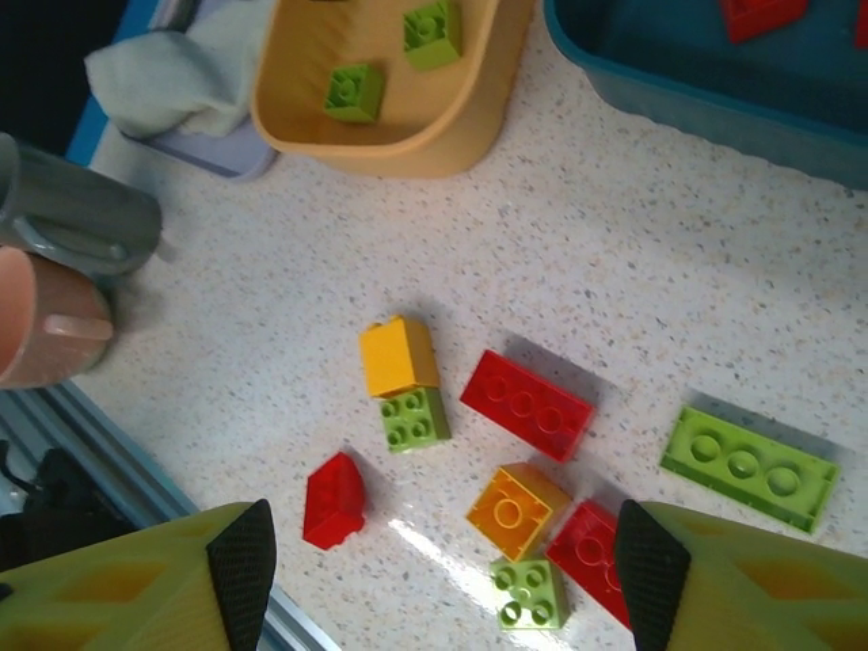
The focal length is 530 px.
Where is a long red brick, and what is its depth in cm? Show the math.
Position in the image: (526, 404)
Edge pixels: (471, 376), (581, 436)
Span in the image = √((581 - 471)² + (436 - 376)²) = 125 px
Actual span ≈ 6.4 cm
Distance from the camera = focal length · actual span / span in the image = 530 · 6.4 / 125 = 27.1 cm
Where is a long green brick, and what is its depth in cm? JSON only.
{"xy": [746, 468], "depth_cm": 23.2}
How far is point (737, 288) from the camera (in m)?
0.253
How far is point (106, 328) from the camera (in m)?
0.431
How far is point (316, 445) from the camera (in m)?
0.351
